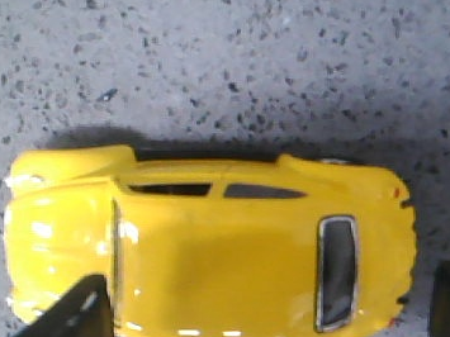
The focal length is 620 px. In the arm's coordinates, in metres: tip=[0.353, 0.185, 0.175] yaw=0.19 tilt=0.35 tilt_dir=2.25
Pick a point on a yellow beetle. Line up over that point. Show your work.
Yellow beetle: at (288, 251)
Where the gripper would land: (299, 285)
Gap right in the image ≈ -0.002 m
Gap up in the image ≈ 0.007 m
Image right, in the arm's axes = (cos(yaw), sin(yaw)) = (cos(0.19), sin(0.19)) = (0.982, 0.189)
Image up, in the arm's axes = (-sin(yaw), cos(yaw)) = (-0.189, 0.982)
Move = gap right × image right + gap up × image up = -0.002 × (0.982, 0.189) + 0.007 × (-0.189, 0.982) = (-0.003, 0.006) m
New position = tip + move = (0.353, 0.185) + (-0.003, 0.006) = (0.350, 0.191) m
Distance to move = √((-0.003)² + 0.006²) = 0.007 m
Lined up before moving (within 0.02 m)? 0.007 < 0.02, so yes
